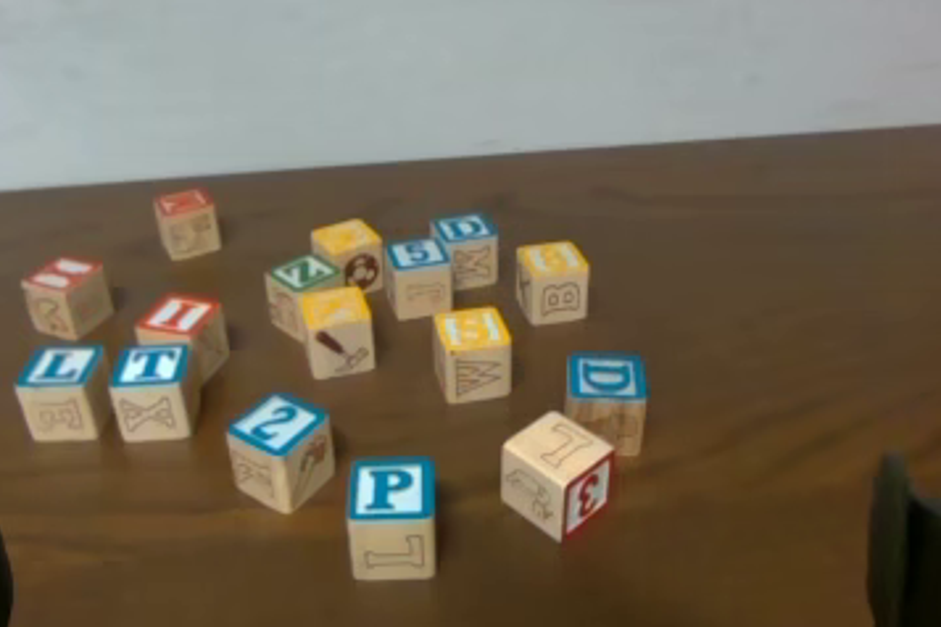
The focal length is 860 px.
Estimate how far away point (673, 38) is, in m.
0.602
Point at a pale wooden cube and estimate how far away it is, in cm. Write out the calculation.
Position in the image: (278, 436)
Endpoints: (280, 396), (280, 509)
Span in the image = 509 - 396 = 113 px
Actual span ≈ 4.4 cm
Depth = focal length * actual span / span in the image = 860 * 4.4 / 113 = 33.5 cm
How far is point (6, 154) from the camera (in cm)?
59.1
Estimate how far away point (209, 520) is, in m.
0.331
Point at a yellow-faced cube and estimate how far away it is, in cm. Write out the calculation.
Position in the image: (473, 333)
Endpoints: (473, 309), (473, 399)
Span in the image = 399 - 309 = 90 px
Actual span ≈ 4.0 cm
Depth = focal length * actual span / span in the image = 860 * 4.0 / 90 = 38.2 cm
